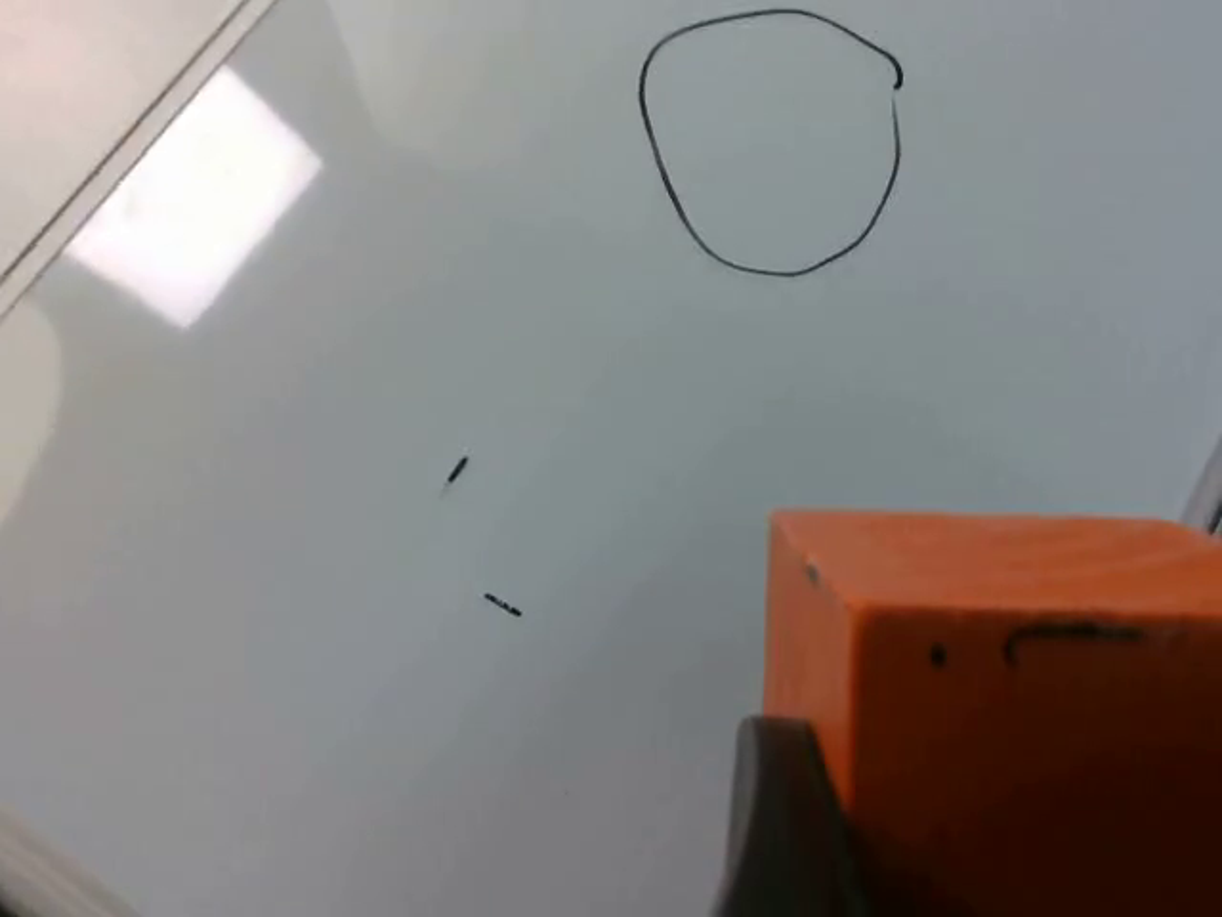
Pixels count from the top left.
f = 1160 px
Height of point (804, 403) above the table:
0 millimetres.
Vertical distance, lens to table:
334 millimetres.
